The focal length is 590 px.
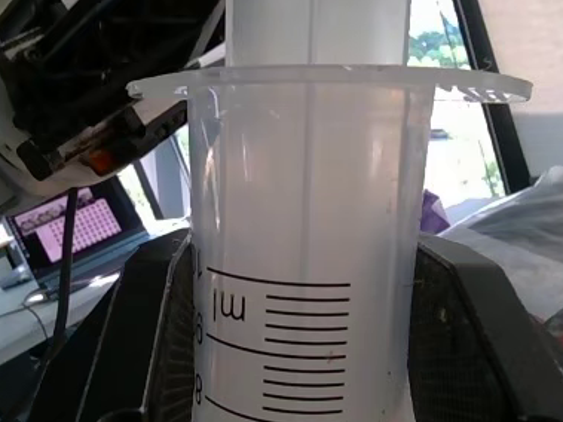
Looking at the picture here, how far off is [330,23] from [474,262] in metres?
0.038

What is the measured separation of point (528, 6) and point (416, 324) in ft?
3.117

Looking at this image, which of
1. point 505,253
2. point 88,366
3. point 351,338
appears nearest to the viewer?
point 88,366

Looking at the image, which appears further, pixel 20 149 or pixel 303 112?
pixel 20 149

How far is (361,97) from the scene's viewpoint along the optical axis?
78 millimetres

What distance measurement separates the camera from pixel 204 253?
0.287 feet

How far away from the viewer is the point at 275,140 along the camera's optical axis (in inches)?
3.09

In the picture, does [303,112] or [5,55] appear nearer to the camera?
[303,112]

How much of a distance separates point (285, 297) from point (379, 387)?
2.1 cm

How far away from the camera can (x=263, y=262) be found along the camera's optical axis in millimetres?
81

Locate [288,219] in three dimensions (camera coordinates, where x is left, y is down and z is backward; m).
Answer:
(-0.001, 0.001, -0.080)

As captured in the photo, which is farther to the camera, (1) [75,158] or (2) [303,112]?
(1) [75,158]

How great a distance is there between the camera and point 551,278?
424 millimetres

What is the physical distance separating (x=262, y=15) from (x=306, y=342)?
4.6 cm

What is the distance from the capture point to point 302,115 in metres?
0.078

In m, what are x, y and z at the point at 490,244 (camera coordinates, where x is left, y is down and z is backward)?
(-0.172, 0.028, -0.499)

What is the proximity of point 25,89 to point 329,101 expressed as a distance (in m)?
0.119

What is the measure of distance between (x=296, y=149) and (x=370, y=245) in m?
0.017

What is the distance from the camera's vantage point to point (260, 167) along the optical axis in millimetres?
80

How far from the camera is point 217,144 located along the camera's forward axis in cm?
8.2

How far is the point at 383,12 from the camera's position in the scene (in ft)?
0.273

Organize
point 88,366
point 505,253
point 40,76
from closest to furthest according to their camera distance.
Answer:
point 88,366 → point 40,76 → point 505,253

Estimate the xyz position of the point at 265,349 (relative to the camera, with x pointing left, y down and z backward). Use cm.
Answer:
(0.2, 2.0, -8.4)
